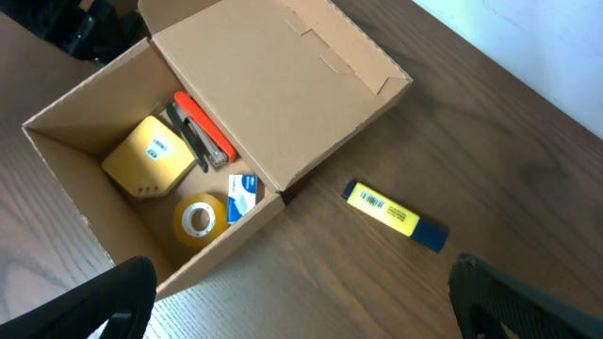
Q: On a round trip from its current spot to the tape roll and back, does the gripper's outbound leg head left in the camera view?
A: yes
Q: Would a small pan to the right move the tape roll closer to the edge of the picture?
A: yes
